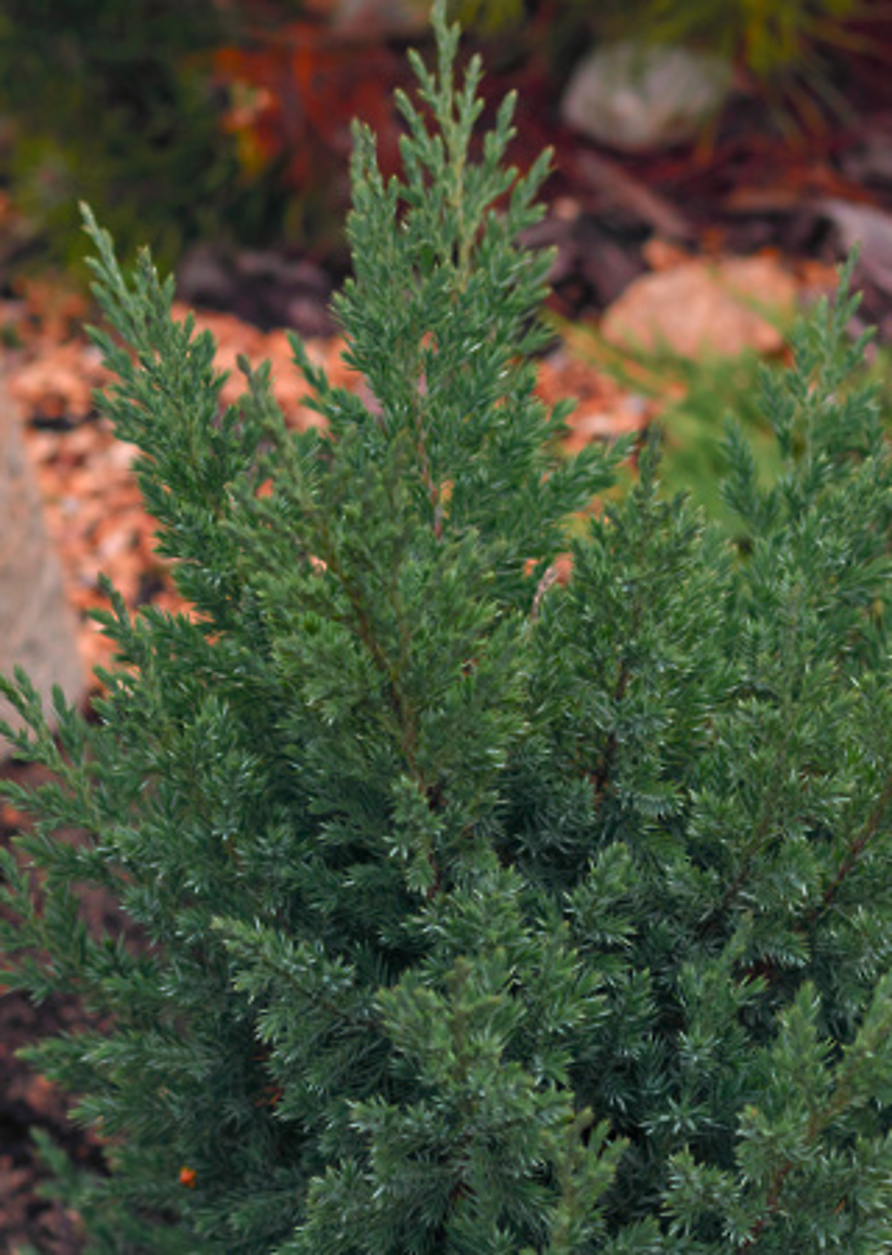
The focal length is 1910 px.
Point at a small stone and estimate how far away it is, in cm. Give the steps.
Location: (645, 96)
Edge pixels: (561, 104), (731, 82)
Apparent size = √((731 − 561)² + (104 − 82)²) = 171 px
Actual size ≈ 13.0 cm
Distance = focal length × actual size / apparent size = 1910 × 13.0 / 171 = 145.2 cm
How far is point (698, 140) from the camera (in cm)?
146.6
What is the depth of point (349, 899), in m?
0.77
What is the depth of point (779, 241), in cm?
139.5
